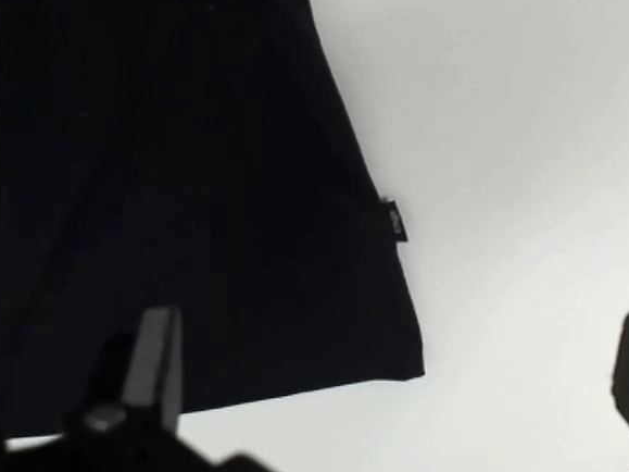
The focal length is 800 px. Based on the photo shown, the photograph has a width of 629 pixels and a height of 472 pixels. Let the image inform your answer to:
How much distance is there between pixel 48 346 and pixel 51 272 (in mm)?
54

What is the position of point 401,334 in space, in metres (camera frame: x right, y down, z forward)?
(0.049, 0.056, 0.462)

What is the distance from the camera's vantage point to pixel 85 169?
0.414 metres

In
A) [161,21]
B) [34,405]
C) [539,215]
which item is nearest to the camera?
[161,21]

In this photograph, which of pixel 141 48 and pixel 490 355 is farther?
pixel 490 355

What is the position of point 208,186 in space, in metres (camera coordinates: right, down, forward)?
(-0.057, -0.026, 0.424)

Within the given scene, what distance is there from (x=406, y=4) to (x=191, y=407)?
272 mm

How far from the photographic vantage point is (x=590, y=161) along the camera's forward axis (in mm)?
413

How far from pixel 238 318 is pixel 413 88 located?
0.539ft

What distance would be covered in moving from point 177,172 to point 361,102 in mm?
103

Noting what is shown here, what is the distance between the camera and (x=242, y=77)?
39.0 cm

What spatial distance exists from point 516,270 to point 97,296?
238 mm

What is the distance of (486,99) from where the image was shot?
40.1 cm

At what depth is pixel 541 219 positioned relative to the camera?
16.87 inches

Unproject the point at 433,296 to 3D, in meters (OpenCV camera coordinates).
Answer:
(0.066, 0.034, 0.453)

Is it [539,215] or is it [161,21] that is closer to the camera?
[161,21]

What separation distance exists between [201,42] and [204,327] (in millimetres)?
170

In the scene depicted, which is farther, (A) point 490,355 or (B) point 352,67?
(A) point 490,355

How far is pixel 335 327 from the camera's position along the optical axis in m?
0.462

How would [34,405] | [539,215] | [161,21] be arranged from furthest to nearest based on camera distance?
[34,405], [539,215], [161,21]

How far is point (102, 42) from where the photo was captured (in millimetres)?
380

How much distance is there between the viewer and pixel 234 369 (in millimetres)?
479

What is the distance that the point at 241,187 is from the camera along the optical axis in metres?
0.423
